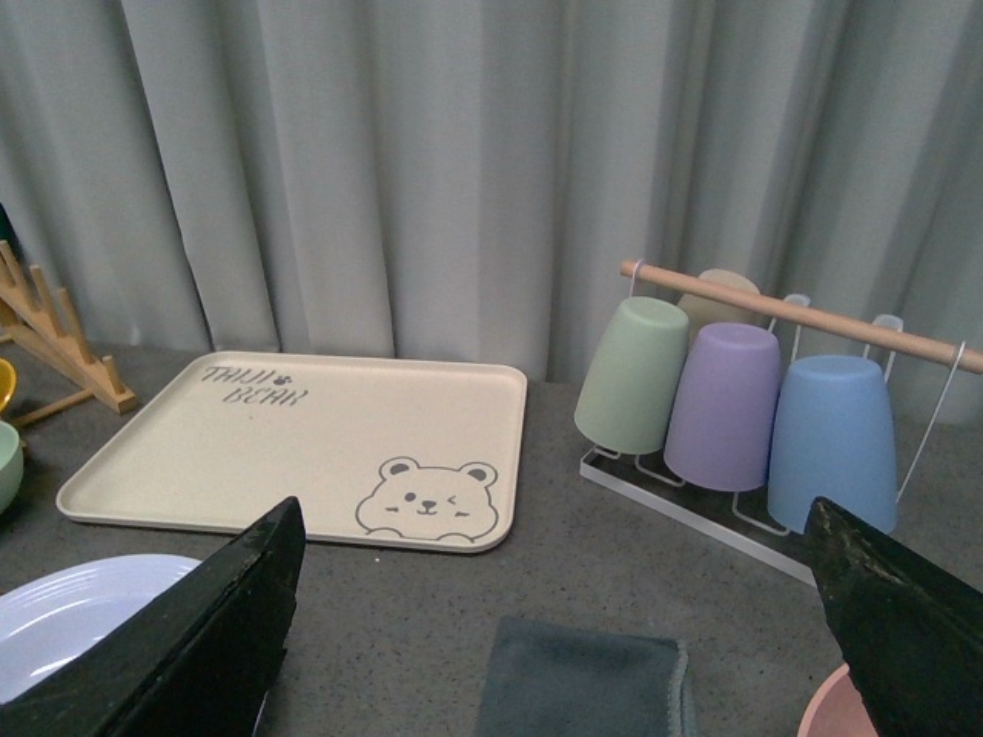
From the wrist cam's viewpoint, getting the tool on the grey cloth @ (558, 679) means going down.
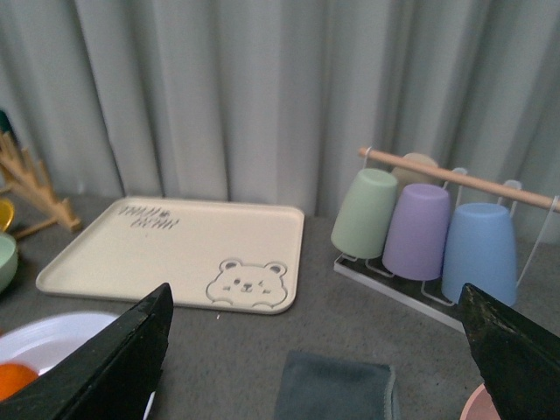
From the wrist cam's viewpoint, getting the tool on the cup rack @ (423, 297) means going down.
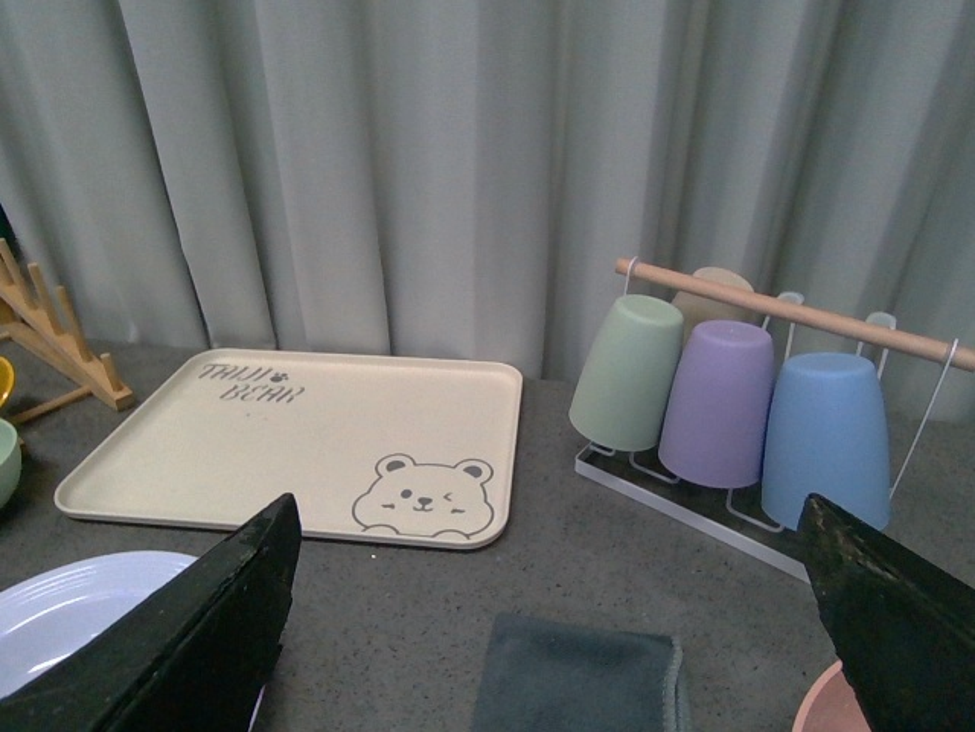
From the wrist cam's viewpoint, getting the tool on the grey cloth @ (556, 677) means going down.
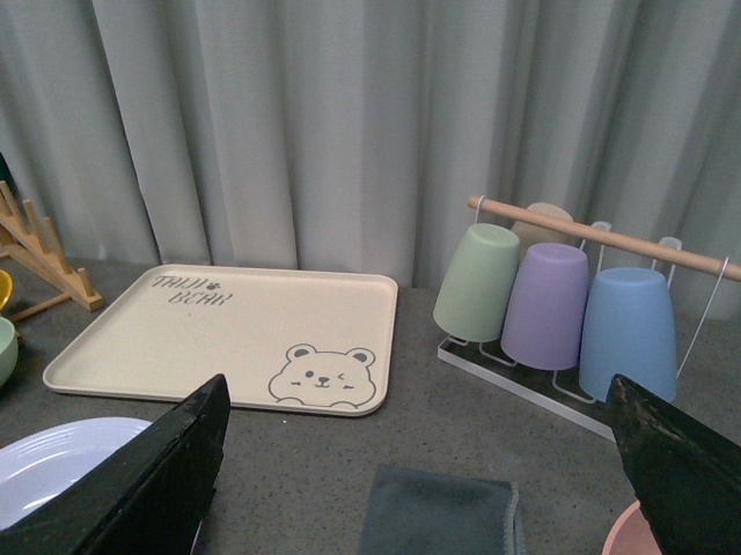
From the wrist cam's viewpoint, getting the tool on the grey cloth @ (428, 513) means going down.
